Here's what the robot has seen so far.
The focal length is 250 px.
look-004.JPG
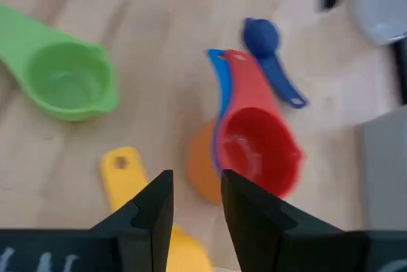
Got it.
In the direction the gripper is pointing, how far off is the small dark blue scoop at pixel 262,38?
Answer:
about 8.6 in
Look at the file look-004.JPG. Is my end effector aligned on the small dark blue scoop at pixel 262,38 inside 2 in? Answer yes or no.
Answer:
no
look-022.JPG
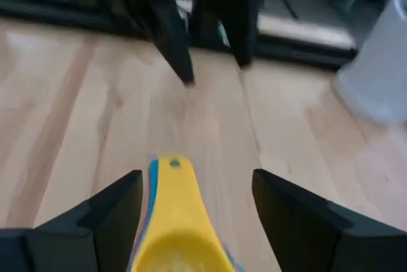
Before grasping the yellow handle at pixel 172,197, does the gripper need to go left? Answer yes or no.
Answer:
yes
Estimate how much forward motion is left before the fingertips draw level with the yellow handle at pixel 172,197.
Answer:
about 2.3 in
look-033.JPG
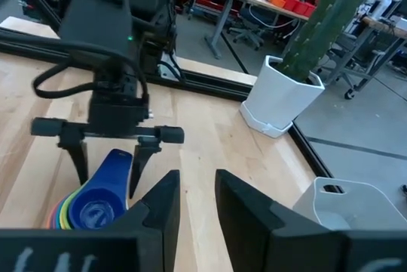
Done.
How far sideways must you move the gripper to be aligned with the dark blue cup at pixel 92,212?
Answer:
3.6 in left
